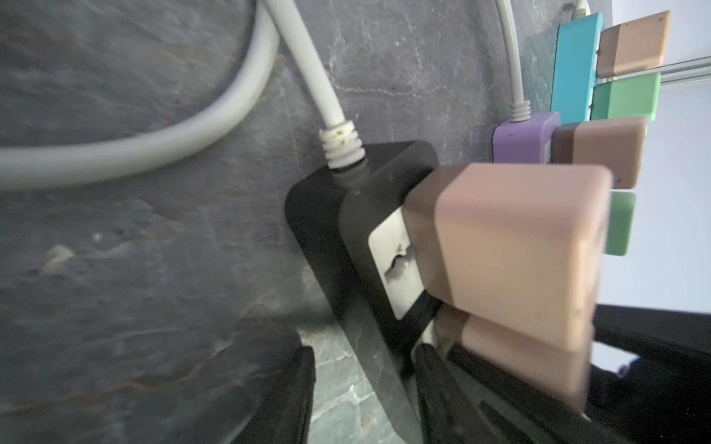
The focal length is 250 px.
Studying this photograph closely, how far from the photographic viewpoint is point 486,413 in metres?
0.086

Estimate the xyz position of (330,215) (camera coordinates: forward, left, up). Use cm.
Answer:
(6.7, 0.8, 0.1)

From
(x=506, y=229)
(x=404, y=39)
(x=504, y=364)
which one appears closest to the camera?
(x=506, y=229)

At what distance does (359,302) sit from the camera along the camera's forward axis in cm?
8.0

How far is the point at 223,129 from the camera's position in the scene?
0.066 m

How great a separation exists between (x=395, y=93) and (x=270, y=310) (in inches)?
3.97

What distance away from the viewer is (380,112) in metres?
0.111

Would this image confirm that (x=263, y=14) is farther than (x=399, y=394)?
No

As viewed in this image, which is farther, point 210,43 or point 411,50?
point 411,50

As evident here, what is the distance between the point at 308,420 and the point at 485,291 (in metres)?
0.072

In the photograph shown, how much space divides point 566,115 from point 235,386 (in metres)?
0.355

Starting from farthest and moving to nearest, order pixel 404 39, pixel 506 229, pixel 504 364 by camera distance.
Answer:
pixel 404 39 > pixel 504 364 > pixel 506 229

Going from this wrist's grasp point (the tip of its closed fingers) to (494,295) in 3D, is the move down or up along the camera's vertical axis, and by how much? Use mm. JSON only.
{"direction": "up", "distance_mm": 31}

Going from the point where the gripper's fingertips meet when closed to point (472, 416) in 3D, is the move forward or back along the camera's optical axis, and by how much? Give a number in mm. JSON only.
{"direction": "back", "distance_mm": 33}

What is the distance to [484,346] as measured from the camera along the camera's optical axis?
8.5 centimetres

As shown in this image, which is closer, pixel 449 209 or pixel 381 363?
pixel 449 209

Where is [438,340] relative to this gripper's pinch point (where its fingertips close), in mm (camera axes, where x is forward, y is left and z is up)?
(10, -33, 3)

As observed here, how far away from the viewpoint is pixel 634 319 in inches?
3.28

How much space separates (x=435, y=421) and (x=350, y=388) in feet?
0.190

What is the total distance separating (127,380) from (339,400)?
82 millimetres

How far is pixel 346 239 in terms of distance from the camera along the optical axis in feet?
0.219

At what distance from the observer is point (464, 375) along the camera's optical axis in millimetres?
88

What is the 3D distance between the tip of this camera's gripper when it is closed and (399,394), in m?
0.024

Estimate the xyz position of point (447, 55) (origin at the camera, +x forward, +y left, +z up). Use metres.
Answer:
(0.138, -0.048, 0.084)

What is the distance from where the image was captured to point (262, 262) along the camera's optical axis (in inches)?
3.30

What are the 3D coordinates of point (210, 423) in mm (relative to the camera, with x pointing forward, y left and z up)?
(79, 47, -61)
